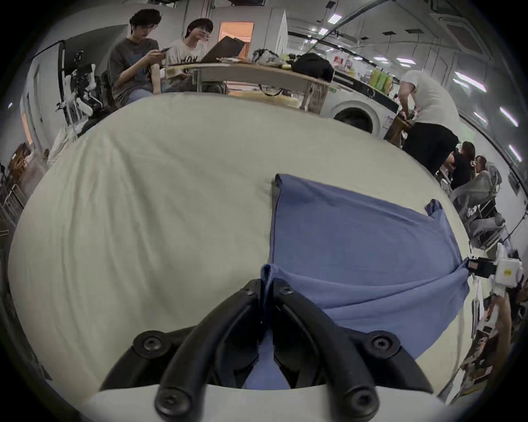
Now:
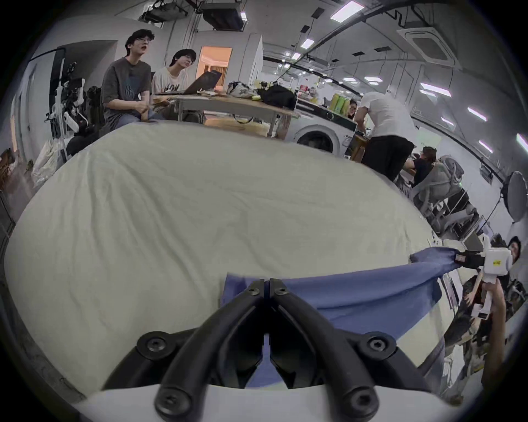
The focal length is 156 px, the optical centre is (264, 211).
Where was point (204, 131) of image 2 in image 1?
[226, 102]
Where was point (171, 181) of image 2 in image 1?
[171, 168]
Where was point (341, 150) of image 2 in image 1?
[381, 133]
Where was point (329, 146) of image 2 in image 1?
[368, 126]
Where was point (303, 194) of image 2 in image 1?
[359, 191]
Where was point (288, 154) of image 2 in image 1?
[330, 132]
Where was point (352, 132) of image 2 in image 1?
[394, 114]
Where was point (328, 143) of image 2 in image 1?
[367, 122]
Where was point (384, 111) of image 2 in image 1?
[429, 95]
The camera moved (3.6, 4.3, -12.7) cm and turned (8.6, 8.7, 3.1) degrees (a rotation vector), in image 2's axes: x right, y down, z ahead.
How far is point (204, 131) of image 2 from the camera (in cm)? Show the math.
Same point in image 1: (226, 102)
Lens distortion: too large to triangulate
Depth by eye ≈ 68.2 cm
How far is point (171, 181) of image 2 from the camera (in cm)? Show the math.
Same point in image 1: (171, 168)
Lens distortion: too large to triangulate
Depth by eye ≈ 33.5 cm
